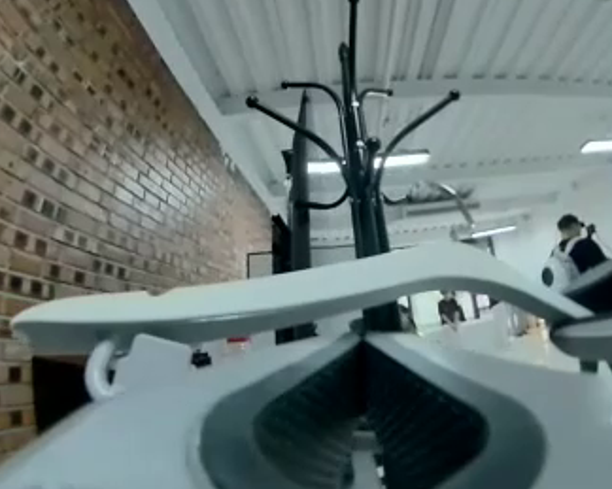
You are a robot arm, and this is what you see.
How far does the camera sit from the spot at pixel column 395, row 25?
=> 4.3 ft
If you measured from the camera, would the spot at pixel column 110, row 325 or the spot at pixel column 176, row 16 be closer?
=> the spot at pixel column 110, row 325
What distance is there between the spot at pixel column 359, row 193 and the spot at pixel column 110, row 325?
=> 1.3 ft
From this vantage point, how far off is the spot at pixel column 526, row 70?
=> 5.4 ft
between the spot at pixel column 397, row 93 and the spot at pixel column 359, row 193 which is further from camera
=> the spot at pixel column 397, row 93
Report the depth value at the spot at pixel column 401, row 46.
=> 5.2 ft
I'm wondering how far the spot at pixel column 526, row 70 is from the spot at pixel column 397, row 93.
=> 3.8 ft
